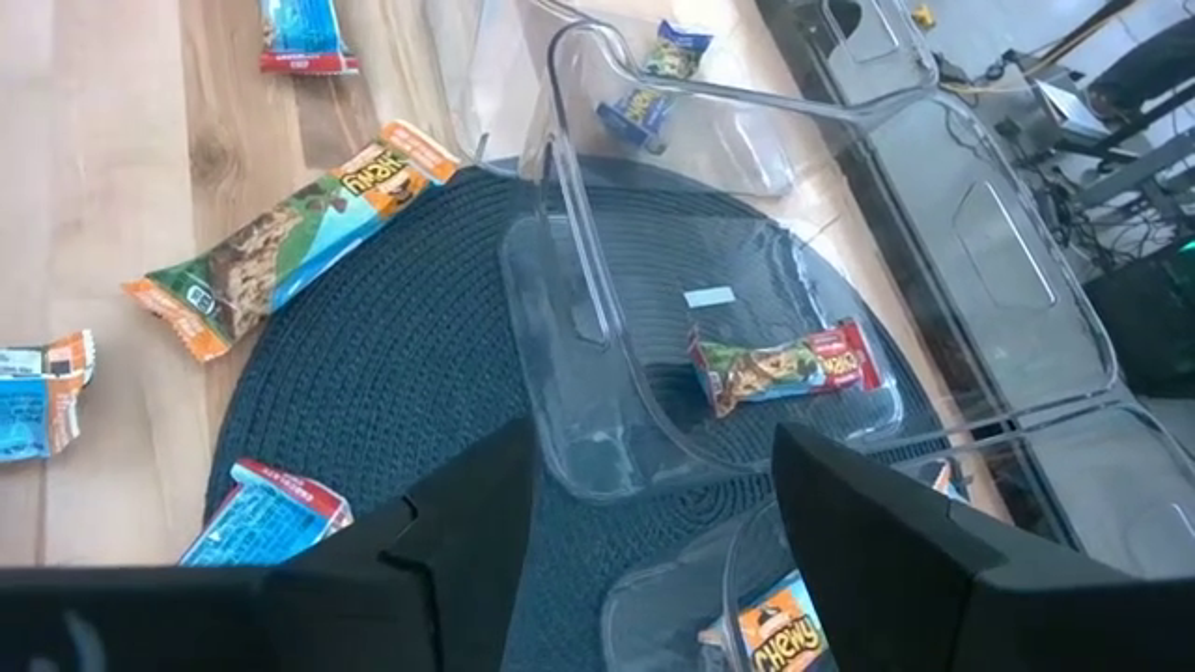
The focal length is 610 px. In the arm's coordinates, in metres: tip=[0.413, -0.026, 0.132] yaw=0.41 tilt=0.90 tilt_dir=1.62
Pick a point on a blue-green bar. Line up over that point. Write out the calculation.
Blue-green bar: pixel (643, 109)
Where the gripper would land: (472, 547)
Gap right in the picture ~ 0.050 m
Gap up in the picture ~ 0.196 m
Picture right, in the arm's axes = (cos(yaw), sin(yaw)) = (cos(0.41), sin(0.41)) = (0.917, 0.399)
Picture up, in the arm's axes = (-sin(yaw), cos(yaw)) = (-0.399, 0.917)
Move = gap right * picture right + gap up * picture up = 0.050 * (0.917, 0.399) + 0.196 * (-0.399, 0.917) = (-0.032, 0.200) m
New position = tip + move = (0.413, -0.026) + (-0.032, 0.200) = (0.381, 0.174) m
Length of the move = sqrt((-0.032)**2 + 0.200**2) = 0.203 m
Already lined up (within 0.02 m)? 0.203 >= 0.02, so no
